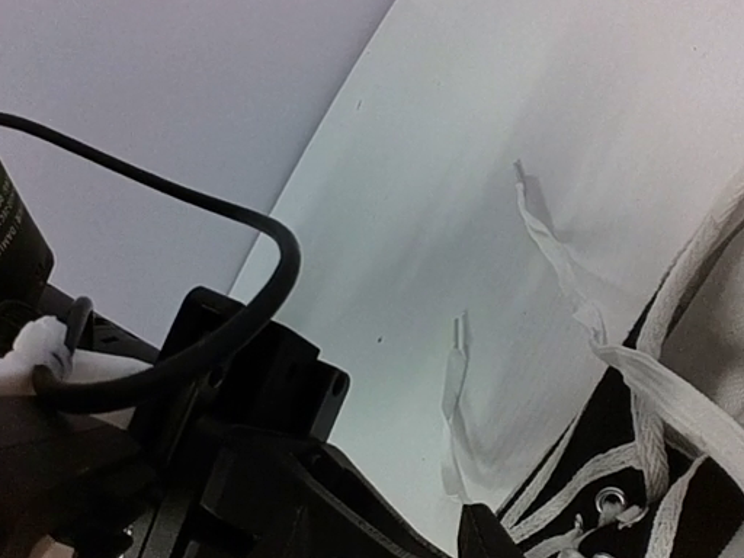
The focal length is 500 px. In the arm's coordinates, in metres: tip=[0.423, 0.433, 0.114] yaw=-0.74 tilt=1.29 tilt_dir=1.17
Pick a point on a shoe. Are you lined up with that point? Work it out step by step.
Shoe: at (715, 420)
Going straight down, the gripper lands at: (550, 539)
Gap right in the image ≈ 0.060 m
Gap up in the image ≈ 0.010 m
Image right, in the arm's axes = (cos(yaw), sin(yaw)) = (cos(-0.74), sin(-0.74)) = (0.738, -0.674)
Image up, in the arm's axes = (-sin(yaw), cos(yaw)) = (0.674, 0.738)
Move = gap right × image right + gap up × image up = 0.060 × (0.738, -0.674) + 0.010 × (0.674, 0.738) = (0.051, -0.033) m
Target = tip + move = (0.423, 0.433) + (0.051, -0.033) = (0.474, 0.400) m
Length of the move = √(0.051² + (-0.033)²) = 0.061 m
Lined up (within 0.02 m)? 0.061 ≥ 0.02, so no
